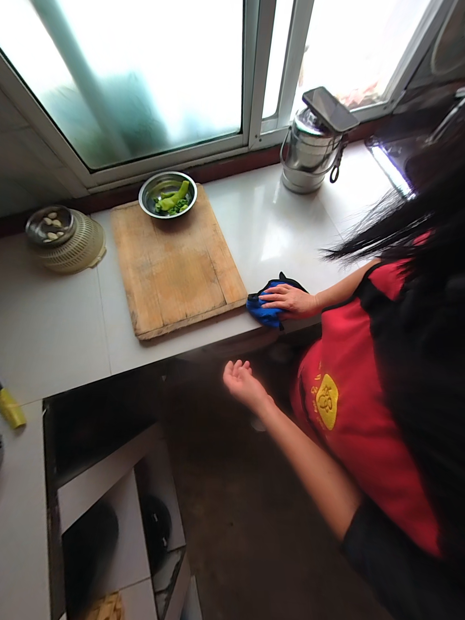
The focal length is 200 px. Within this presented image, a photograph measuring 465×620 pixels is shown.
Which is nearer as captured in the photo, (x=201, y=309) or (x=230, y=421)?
(x=201, y=309)

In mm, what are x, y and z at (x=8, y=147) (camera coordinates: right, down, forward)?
(-575, -416, 512)

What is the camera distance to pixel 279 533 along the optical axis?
1.21m

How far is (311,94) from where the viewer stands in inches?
22.59

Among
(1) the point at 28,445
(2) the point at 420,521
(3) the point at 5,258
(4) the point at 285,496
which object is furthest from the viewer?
(4) the point at 285,496

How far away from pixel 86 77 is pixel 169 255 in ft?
1.43

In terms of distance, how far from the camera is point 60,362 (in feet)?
1.87

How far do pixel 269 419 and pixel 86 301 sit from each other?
640 millimetres

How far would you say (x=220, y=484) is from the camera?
1206 millimetres

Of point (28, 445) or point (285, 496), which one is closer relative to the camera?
point (28, 445)

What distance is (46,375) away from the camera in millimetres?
557

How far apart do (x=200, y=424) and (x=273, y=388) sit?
1.680 feet

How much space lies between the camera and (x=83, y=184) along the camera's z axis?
658 millimetres

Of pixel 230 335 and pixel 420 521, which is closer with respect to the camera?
pixel 420 521

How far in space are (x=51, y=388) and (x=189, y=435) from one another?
2.955 feet

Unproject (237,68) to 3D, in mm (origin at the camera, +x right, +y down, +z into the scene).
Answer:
(19, -826, 684)

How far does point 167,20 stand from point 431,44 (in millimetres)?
778

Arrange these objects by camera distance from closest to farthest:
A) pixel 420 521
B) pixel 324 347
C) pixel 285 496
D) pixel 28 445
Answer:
1. pixel 420 521
2. pixel 324 347
3. pixel 28 445
4. pixel 285 496

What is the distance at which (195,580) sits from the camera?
1.01 metres

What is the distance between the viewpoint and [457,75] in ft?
2.19

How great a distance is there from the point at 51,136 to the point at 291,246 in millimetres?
817

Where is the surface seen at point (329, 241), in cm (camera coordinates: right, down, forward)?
(39.3, -27.8, 80.6)

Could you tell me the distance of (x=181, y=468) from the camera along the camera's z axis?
1156 millimetres
